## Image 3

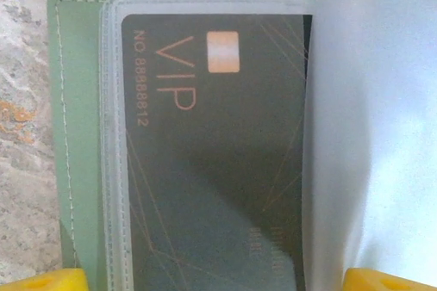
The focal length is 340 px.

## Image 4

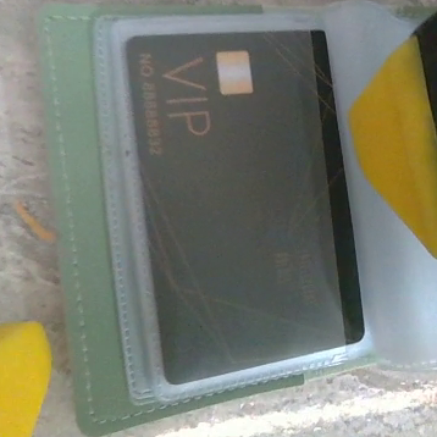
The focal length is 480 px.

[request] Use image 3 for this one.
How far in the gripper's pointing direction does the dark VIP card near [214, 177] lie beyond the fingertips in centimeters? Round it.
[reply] ~1 cm
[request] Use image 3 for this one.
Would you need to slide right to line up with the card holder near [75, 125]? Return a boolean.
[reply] false
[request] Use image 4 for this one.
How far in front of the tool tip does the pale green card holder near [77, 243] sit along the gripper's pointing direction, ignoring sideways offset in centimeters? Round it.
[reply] ~3 cm
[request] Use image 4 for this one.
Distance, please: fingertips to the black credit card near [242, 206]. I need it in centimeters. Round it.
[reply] ~4 cm
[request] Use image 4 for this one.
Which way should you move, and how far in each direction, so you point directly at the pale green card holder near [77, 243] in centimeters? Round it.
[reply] left: 5 cm, up: 1 cm
